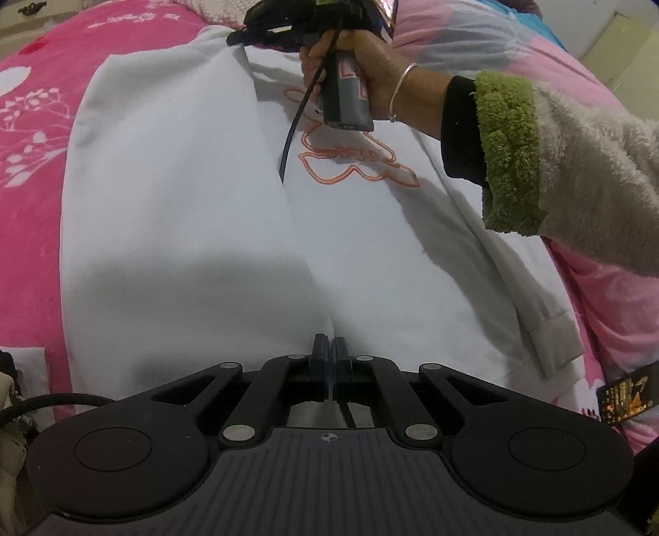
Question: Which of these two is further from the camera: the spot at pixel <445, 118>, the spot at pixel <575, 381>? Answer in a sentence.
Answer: The spot at pixel <575, 381> is deeper.

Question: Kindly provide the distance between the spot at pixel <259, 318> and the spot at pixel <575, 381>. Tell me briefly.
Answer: Approximately 13.8 inches.

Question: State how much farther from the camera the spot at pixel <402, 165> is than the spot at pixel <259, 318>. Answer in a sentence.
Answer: Depth difference is 5.9 inches.

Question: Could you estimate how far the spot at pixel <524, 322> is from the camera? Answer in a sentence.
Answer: The spot at pixel <524, 322> sits about 10.2 inches away.

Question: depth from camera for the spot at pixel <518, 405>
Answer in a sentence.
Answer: It's 2.5 inches away.

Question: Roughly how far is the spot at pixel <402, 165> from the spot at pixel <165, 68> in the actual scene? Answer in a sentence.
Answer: It's about 9.7 inches.

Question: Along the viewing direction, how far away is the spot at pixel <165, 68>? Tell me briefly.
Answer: 7.4 inches, roughly.

